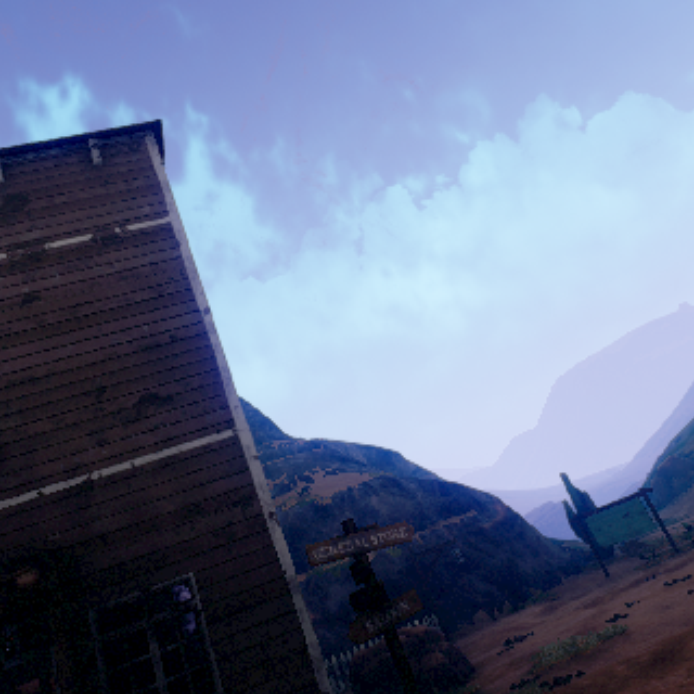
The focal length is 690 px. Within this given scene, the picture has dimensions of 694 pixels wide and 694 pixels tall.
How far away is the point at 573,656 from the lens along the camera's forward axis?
1532 centimetres

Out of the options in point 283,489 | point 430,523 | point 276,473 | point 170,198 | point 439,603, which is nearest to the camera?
point 170,198

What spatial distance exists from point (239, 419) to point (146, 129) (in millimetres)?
5907

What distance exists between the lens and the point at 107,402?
1065 cm

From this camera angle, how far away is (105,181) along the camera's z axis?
12.1 meters

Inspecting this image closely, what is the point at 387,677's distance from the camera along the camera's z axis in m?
17.3

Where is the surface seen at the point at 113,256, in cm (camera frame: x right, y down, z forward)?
(-408, -157, 1156)

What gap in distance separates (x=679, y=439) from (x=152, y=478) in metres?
68.4

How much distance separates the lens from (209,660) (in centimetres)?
977

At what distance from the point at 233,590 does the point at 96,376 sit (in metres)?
3.70

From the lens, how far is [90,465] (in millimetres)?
10260

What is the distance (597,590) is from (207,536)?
18825mm

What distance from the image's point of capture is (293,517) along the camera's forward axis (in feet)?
113

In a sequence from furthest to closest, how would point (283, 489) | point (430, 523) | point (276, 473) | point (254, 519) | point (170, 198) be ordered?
1. point (276, 473)
2. point (283, 489)
3. point (430, 523)
4. point (170, 198)
5. point (254, 519)

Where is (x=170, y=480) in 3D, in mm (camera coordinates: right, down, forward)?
(-2650, 1870, 10435)

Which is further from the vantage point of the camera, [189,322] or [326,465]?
[326,465]

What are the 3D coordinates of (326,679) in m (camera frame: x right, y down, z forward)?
(-0.37, 4.18, 9.96)

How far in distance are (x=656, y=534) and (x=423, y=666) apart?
28.2 meters

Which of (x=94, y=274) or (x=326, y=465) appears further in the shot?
(x=326, y=465)

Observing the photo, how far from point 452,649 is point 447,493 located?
18.4m

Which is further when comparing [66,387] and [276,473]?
[276,473]

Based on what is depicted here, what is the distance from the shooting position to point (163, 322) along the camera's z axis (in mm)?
11327

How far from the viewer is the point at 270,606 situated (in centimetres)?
1014
